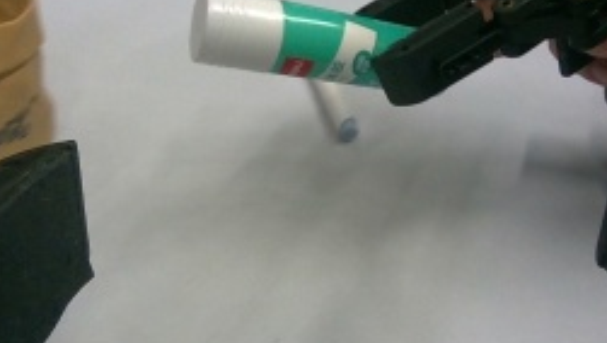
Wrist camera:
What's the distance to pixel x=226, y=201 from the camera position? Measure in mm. 250
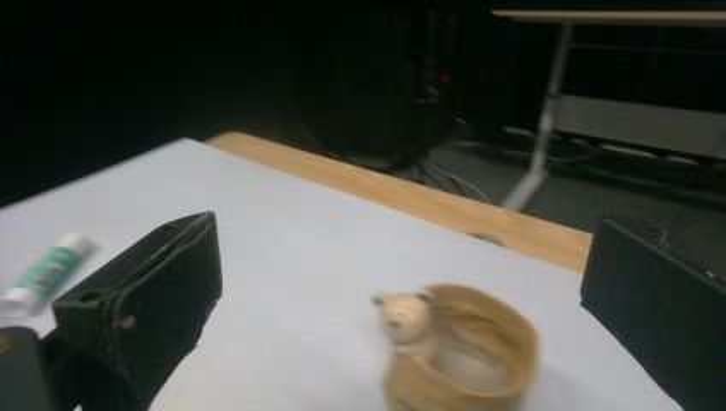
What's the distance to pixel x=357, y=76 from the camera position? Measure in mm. 1538
